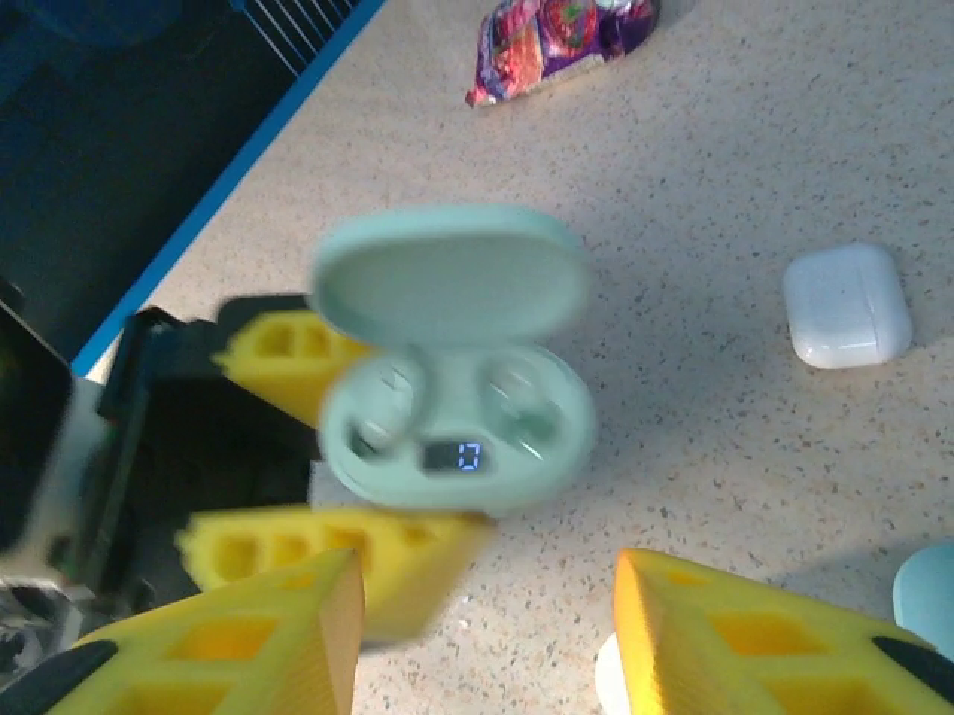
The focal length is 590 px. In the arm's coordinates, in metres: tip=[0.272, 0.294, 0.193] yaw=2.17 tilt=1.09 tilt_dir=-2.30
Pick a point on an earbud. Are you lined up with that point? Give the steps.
Earbud: pixel (522, 416)
Going straight down, the gripper lands at: (678, 674)
Error right in the picture ~ 0.000 m
Error up in the picture ~ 0.039 m
Picture right, in the arm's axes = (cos(yaw), sin(yaw)) = (cos(2.17), sin(2.17)) = (-0.564, 0.826)
Picture up, in the arm's axes = (-sin(yaw), cos(yaw)) = (-0.826, -0.564)
Move = error right * picture right + error up * picture up = 0.000 * (-0.564, 0.826) + 0.039 * (-0.826, -0.564) = (-0.032, -0.022) m
Target = tip + move = (0.272, 0.294) + (-0.032, -0.022) = (0.240, 0.272) m
Length of the move = sqrt((-0.032)**2 + (-0.022)**2) = 0.039 m
Lined up (within 0.02 m)? 0.039 >= 0.02, so no
